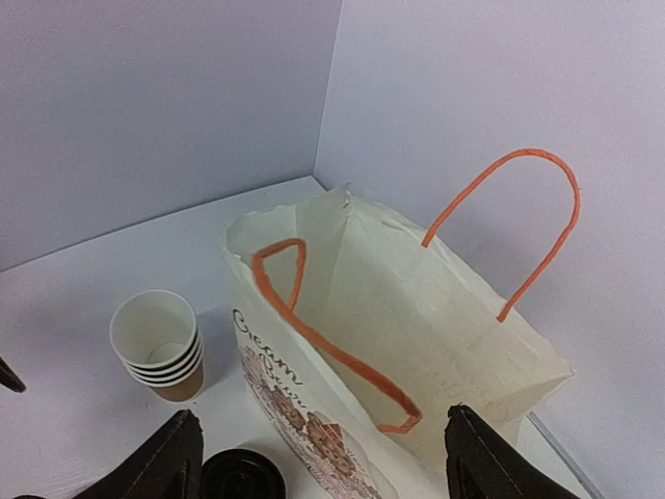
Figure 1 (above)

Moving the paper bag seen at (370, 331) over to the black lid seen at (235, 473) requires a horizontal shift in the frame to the left.
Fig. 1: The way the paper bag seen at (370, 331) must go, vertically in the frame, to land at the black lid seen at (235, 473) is down.
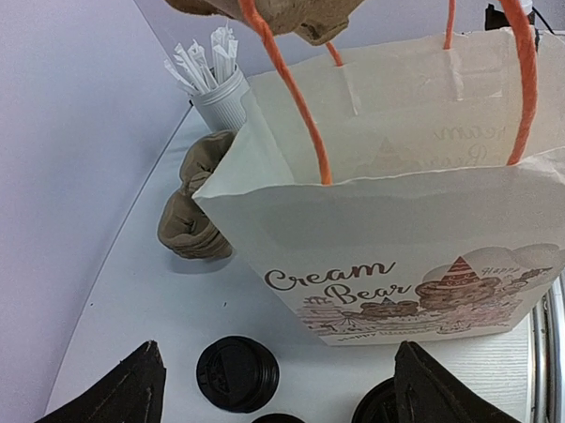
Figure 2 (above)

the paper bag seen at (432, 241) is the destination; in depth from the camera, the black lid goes closer
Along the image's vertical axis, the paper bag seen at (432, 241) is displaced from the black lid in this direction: up.
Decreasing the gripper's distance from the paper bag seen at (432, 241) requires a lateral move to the right.
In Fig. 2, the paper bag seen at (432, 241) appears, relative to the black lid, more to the right.
